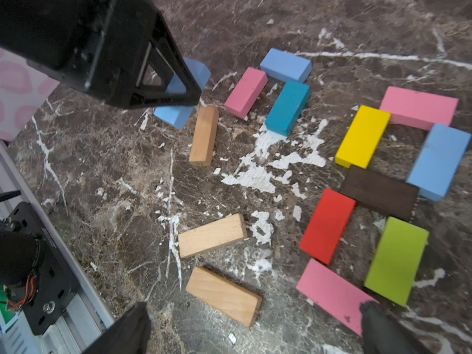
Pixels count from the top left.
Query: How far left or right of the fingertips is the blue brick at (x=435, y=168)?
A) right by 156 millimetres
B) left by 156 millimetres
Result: A)
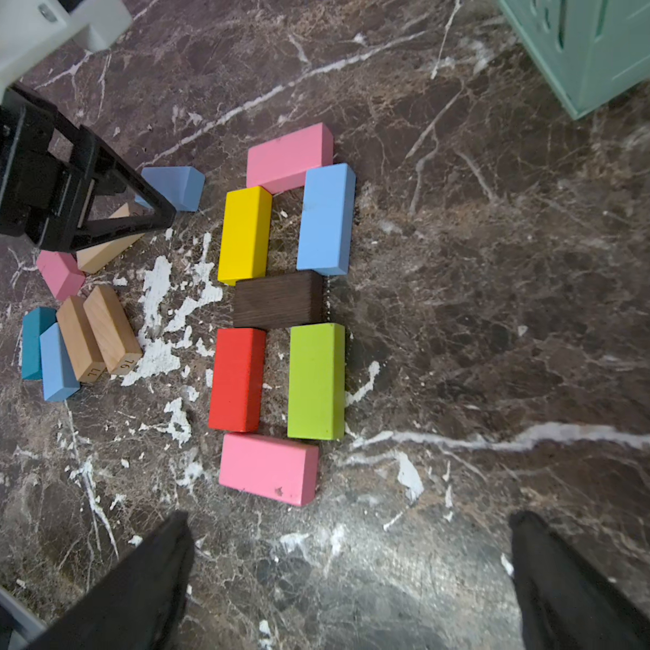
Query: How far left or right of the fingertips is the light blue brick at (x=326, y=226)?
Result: left by 15 millimetres
